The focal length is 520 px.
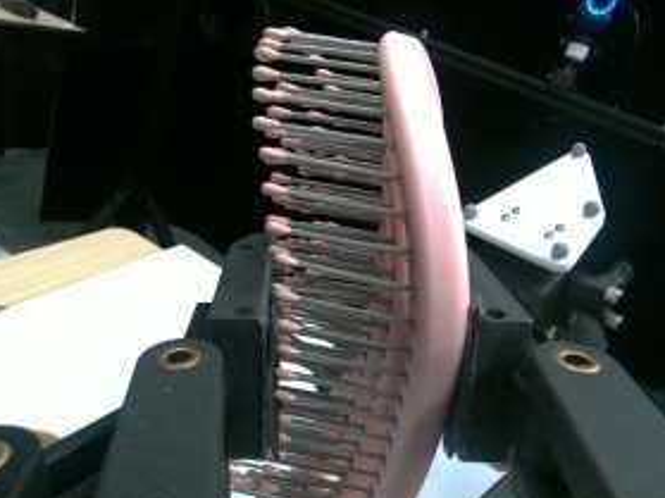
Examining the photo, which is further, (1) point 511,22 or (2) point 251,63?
(2) point 251,63

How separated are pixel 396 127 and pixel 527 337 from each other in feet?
0.128

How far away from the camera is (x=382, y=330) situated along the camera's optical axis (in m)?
0.088

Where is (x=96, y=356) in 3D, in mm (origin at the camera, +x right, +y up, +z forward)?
(-205, -93, 436)

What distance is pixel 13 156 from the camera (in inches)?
82.24

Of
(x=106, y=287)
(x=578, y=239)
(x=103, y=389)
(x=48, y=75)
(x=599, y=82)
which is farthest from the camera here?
(x=48, y=75)

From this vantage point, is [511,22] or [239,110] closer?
[511,22]

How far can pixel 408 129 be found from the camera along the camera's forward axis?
85 mm

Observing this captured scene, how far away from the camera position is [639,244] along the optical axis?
115.5 cm

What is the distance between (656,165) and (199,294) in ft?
3.296

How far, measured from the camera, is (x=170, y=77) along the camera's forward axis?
1451 millimetres

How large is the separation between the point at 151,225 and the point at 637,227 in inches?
51.94

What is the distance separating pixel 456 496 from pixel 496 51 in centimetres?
103.0

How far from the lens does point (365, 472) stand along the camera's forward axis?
0.095 meters

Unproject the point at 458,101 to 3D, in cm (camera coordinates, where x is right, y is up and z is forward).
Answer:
(29.9, 35.3, 125.1)

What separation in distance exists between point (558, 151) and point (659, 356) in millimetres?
505

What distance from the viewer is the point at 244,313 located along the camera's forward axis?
8.1cm

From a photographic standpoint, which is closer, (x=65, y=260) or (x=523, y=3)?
(x=65, y=260)

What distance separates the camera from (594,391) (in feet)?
0.221

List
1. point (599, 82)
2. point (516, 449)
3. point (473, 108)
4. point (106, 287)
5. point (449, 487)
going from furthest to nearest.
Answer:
1. point (473, 108)
2. point (599, 82)
3. point (106, 287)
4. point (449, 487)
5. point (516, 449)

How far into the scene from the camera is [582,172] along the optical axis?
24.6 cm

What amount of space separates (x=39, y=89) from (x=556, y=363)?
2360 millimetres

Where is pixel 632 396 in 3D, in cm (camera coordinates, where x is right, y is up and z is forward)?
(3.7, -1.8, 6.6)
